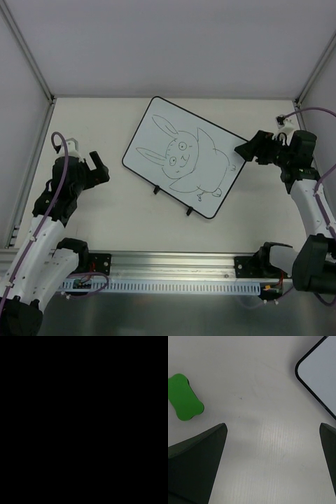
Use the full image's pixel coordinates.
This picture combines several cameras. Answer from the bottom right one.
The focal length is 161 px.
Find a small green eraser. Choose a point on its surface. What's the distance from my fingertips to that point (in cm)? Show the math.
Where the fingertips would meet: at (272, 427), depth: about 14.9 cm
Small green eraser: at (181, 397), depth: about 25.0 cm
Ahead = object depth - fingertip depth = 25.0 - 14.9 = 10.1 cm
Right of the fingertips: about -14.4 cm
Down from the fingertips: about -3.5 cm
Total distance = sqrt(ahead^2 + right^2 + down^2) = sqrt(10.1^2 + (-14.4)^2 + (-3.5)^2) = 17.9 cm
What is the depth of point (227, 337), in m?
0.29
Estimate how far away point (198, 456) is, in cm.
9.8
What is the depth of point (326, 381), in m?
0.30
